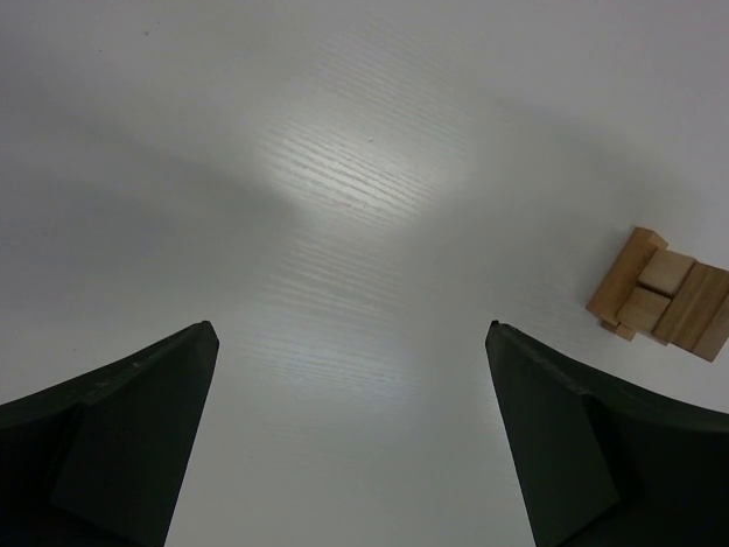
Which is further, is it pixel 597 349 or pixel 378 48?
pixel 597 349

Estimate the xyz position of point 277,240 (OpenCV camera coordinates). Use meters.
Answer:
(-0.049, -0.018, 0.255)

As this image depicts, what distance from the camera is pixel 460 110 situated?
0.876 feet

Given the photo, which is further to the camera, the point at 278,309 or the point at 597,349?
the point at 597,349

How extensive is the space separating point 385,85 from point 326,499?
278 mm

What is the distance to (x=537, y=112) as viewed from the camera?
0.937ft

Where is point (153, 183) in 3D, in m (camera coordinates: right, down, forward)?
(-0.103, -0.044, 0.224)

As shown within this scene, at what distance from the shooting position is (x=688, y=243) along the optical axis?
374 millimetres

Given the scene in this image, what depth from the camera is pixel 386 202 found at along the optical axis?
27.0 cm

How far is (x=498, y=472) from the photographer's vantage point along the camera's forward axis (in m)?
0.382

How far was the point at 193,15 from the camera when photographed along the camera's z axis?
20.8 centimetres

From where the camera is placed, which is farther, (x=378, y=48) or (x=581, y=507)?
(x=378, y=48)

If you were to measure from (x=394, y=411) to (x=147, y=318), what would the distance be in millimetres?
174

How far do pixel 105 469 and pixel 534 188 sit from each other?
287 millimetres

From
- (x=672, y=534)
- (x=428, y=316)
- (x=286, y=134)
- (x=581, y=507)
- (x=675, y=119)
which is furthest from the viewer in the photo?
(x=675, y=119)

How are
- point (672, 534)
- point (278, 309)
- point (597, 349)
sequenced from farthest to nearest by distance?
point (597, 349) > point (278, 309) > point (672, 534)

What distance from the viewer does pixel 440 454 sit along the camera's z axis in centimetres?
35.1

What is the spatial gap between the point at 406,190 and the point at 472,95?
0.068m

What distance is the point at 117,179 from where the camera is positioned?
218mm

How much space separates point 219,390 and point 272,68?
0.594 ft

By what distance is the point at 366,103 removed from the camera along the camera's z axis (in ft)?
0.811

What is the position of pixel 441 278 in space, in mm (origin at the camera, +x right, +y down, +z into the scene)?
(51, 3, 300)

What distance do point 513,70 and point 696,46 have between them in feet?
0.502
